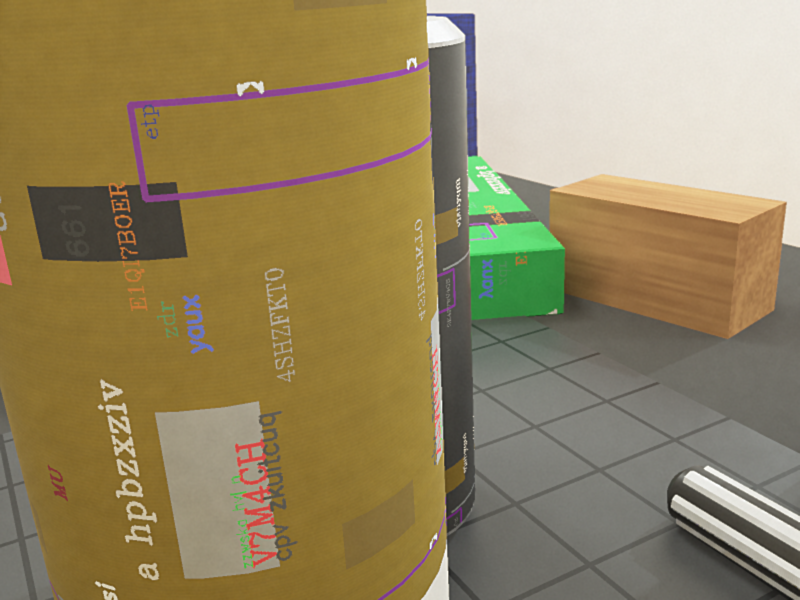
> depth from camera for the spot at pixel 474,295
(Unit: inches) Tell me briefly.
Estimated at 14.3 inches.
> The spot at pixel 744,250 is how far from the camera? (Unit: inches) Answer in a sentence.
Its depth is about 12.9 inches.
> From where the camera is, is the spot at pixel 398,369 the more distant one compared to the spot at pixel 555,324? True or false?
False
